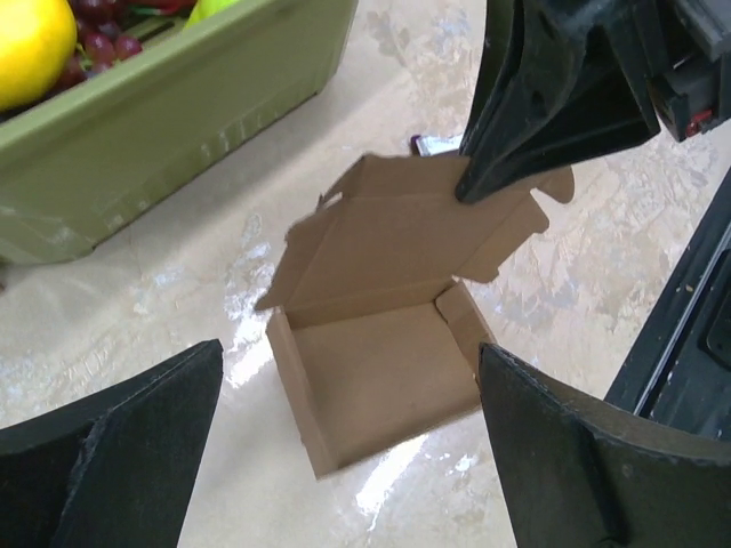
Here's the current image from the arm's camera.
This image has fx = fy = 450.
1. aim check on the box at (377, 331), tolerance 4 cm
no
